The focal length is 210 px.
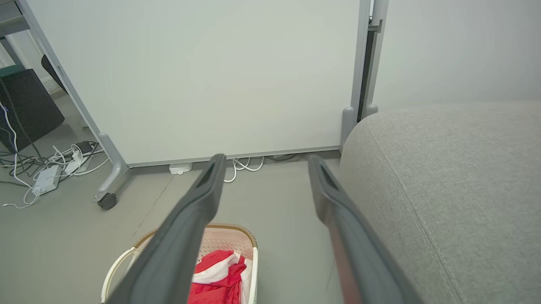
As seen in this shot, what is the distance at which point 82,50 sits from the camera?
62.4 cm

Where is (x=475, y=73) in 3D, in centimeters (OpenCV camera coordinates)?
(66.6, -25.0, 62.3)

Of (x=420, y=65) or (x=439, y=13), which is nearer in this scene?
(x=439, y=13)

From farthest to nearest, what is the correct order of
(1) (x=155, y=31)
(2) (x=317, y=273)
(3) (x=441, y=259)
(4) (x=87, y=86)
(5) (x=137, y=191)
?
1. (5) (x=137, y=191)
2. (4) (x=87, y=86)
3. (1) (x=155, y=31)
4. (2) (x=317, y=273)
5. (3) (x=441, y=259)

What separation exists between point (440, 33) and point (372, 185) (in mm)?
566

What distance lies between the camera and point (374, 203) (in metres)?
0.316

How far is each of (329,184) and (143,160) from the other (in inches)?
38.37

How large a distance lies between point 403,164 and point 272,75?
483 mm

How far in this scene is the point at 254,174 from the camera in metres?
0.857

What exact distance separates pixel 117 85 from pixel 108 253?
0.552 m

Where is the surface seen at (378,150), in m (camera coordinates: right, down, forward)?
(0.195, -0.001, 0.360)

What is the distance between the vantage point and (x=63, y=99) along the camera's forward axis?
2141 mm

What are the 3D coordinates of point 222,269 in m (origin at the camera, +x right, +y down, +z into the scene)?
(-0.099, 0.255, 0.440)

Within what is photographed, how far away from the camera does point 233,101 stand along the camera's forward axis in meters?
0.718

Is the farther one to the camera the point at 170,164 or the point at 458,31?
the point at 170,164

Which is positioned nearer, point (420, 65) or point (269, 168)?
point (420, 65)

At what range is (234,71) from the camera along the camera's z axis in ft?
2.160

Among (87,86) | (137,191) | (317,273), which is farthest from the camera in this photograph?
(137,191)

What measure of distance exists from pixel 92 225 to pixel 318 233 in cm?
79.9

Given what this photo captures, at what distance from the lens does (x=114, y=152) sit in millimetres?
850

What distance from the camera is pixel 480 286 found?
0.547ft

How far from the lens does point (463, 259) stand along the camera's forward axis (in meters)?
0.187

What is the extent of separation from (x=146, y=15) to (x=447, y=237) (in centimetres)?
80.5
